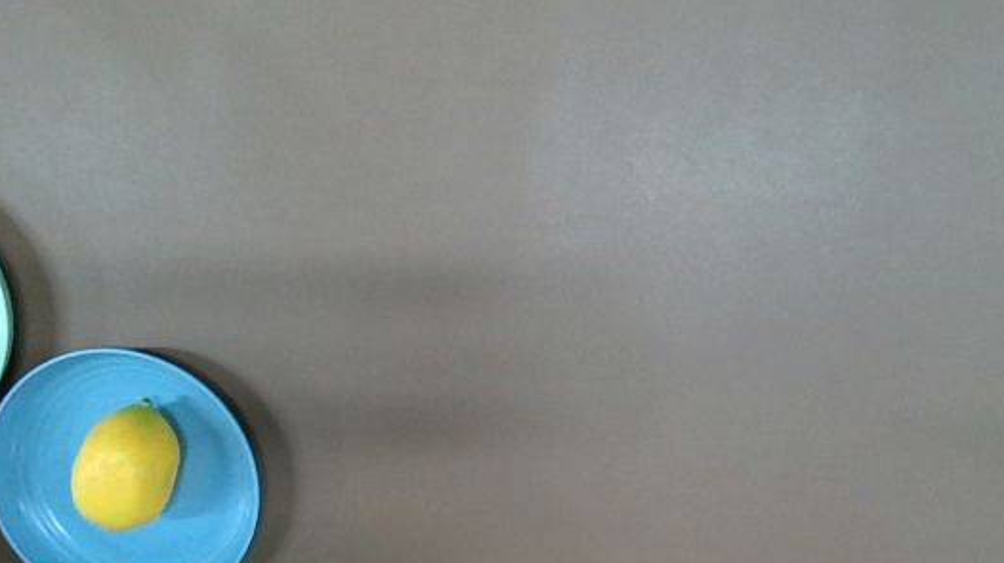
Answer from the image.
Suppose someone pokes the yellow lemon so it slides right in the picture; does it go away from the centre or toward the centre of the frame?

toward the centre

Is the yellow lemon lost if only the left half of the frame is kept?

no

